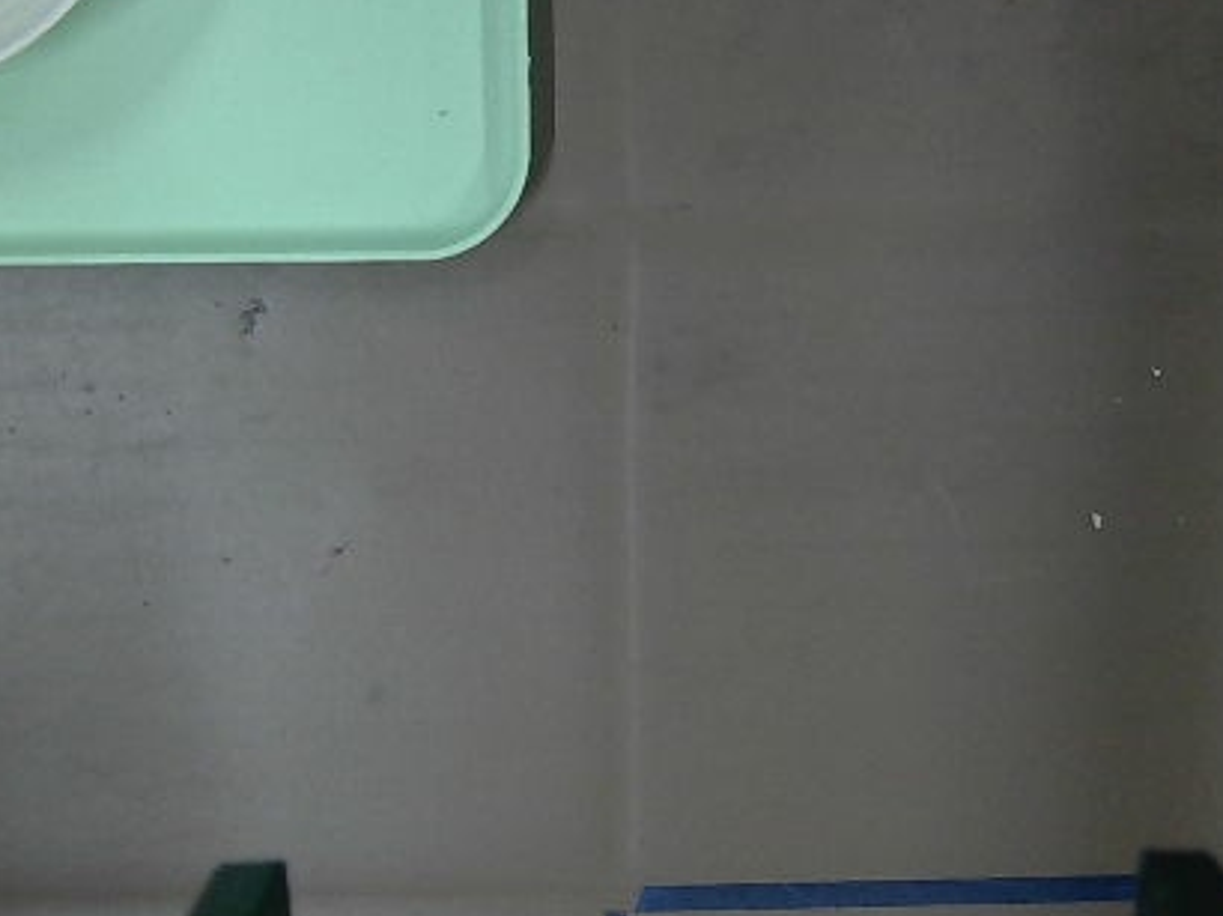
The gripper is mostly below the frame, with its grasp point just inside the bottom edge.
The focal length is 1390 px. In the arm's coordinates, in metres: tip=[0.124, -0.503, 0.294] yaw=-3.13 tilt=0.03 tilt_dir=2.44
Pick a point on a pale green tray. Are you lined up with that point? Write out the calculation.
Pale green tray: at (287, 79)
Going straight down, the gripper lands at: (624, 460)
Gap right in the picture ~ -0.101 m
Gap up in the picture ~ 0.122 m
Picture right, in the arm's axes = (cos(yaw), sin(yaw)) = (cos(-3.13), sin(-3.13)) = (-1.000, -0.012)
Picture up, in the arm's axes = (-sin(yaw), cos(yaw)) = (0.012, -1.000)
Move = gap right * picture right + gap up * picture up = -0.101 * (-1.000, -0.012) + 0.122 * (0.012, -1.000) = (0.102, -0.121) m
Goal = tip + move = (0.124, -0.503) + (0.102, -0.121) = (0.226, -0.624) m
Distance to move = sqrt(0.102**2 + (-0.121)**2) = 0.158 m
Lined up (within 0.02 m)? 0.158 >= 0.02, so no
